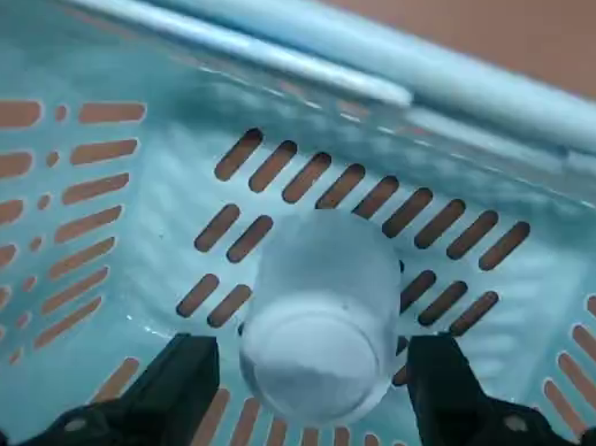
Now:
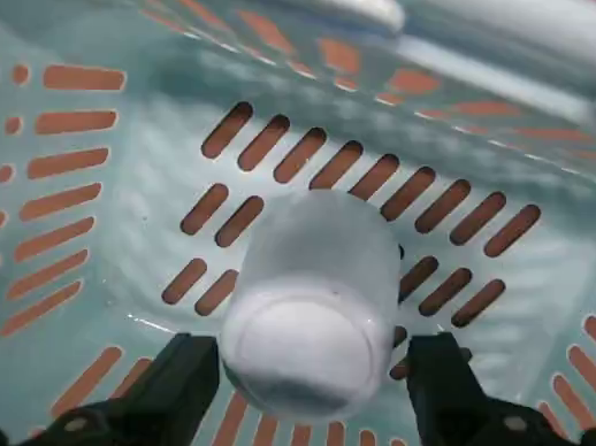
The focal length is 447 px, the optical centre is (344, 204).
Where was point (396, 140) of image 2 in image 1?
[396, 163]
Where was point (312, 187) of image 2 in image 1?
[318, 207]
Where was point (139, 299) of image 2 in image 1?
[155, 313]
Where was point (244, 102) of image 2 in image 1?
[255, 129]
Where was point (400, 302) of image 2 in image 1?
[401, 313]
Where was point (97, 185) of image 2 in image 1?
[118, 207]
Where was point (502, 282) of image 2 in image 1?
[495, 293]
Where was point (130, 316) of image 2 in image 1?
[148, 329]
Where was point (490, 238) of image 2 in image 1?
[484, 253]
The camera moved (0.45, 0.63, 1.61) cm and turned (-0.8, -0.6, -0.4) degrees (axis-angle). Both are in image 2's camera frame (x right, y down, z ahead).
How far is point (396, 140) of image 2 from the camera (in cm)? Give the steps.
Same point in image 1: (396, 163)
Lens distortion: small
Without the rotation = (396, 163) rotated by (0.8, 0.6, 0.4) degrees = (401, 157)
Parallax in y = 157 − 140 = 17 px
Pixels from centre = 157 − 204 = -47 px
Depth = (focal length × move down − pixels from centre × move ahead) ÷ parallax = (447 × 0.63 − (-47) × 1.61) ÷ 17 = (281.61 − (-75.67)) ÷ 17 = 357.28 ÷ 17 = 21.0 cm
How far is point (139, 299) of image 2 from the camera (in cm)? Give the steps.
Same point in image 1: (155, 313)
Lens distortion: small
Without the rotation = (155, 313) rotated by (0.8, 0.6, 0.4) degrees = (160, 305)
Parallax in x = 160 − 139 = 21 px
Pixels from centre = 160 − 344 = -184 px
Depth = (focal length × move right − pixels from centre × move ahead) ÷ parallax = (447 × 0.45 − (-184) × 1.61) ÷ 21 = (201.15 − (-296.24)) ÷ 21 = 497.39 ÷ 21 = 23.7 cm
